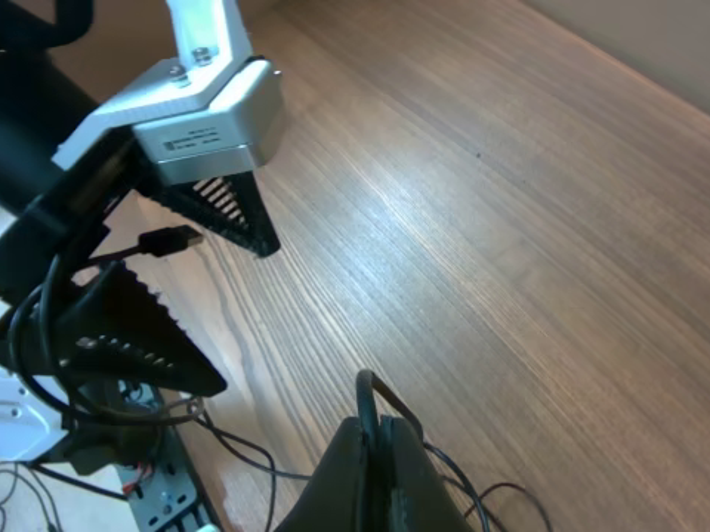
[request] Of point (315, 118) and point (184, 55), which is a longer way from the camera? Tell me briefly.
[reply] Probably point (315, 118).
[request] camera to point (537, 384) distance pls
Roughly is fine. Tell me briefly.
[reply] 484 mm.
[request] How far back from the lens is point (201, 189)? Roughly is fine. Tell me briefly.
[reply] 268 mm.
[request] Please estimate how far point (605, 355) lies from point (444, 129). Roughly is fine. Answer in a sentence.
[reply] I'd say 356 mm.
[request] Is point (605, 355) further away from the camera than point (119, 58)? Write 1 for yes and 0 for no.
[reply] 0
